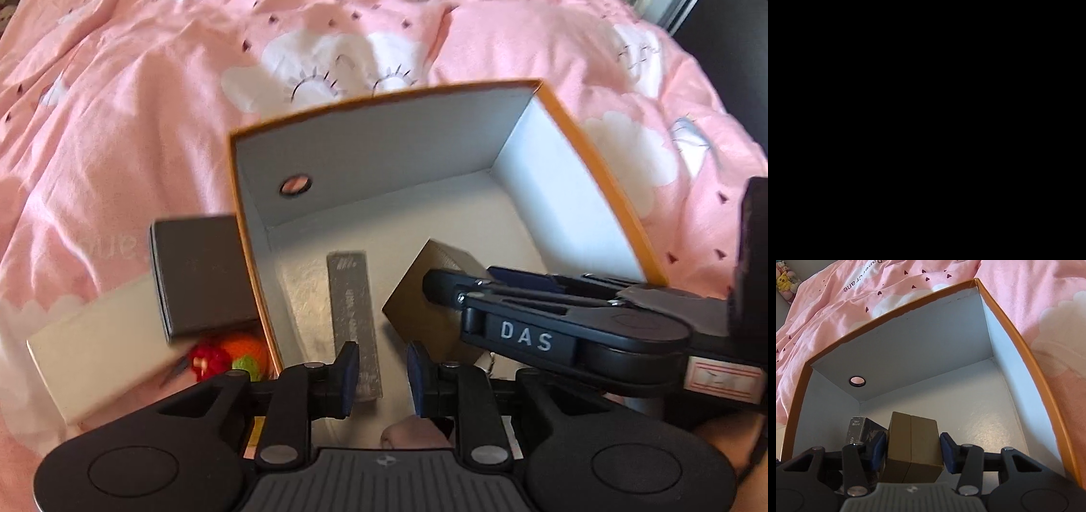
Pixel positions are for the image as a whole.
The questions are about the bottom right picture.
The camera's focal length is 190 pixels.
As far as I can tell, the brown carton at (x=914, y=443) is 12.8 cm from the camera.
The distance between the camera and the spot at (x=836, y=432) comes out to 21.2 cm.
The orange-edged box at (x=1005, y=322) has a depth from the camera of 11.9 cm.
